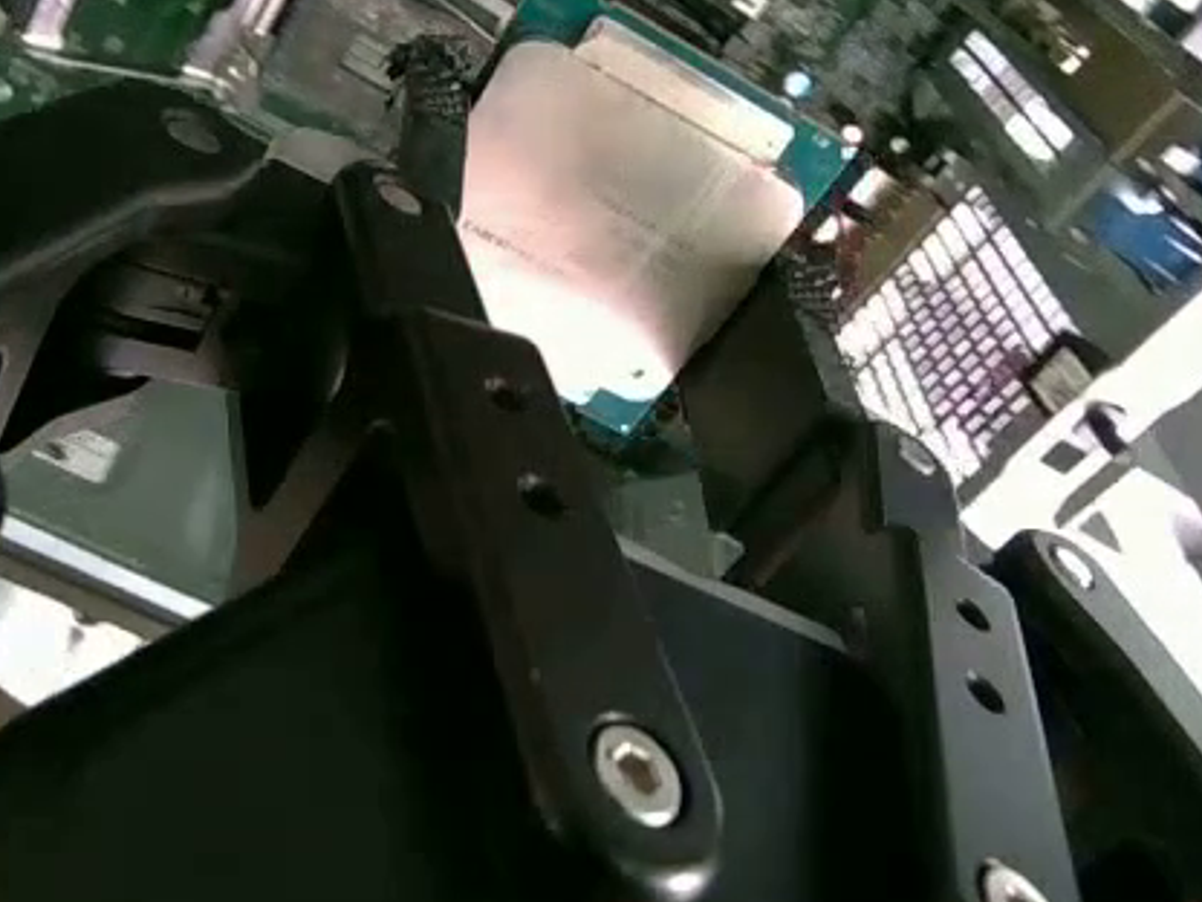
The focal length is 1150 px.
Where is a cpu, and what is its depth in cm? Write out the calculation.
Location: (640, 209)
Opposite edges: (470, 128), (744, 294)
Apparent size = √((744 - 470)² + (294 - 128)²) = 320 px
True size ≈ 4.2 cm
Depth = focal length × true size / apparent size = 1150 × 4.2 / 320 = 15.1 cm
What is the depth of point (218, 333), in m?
0.10
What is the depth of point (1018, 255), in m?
0.30
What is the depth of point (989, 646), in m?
0.09
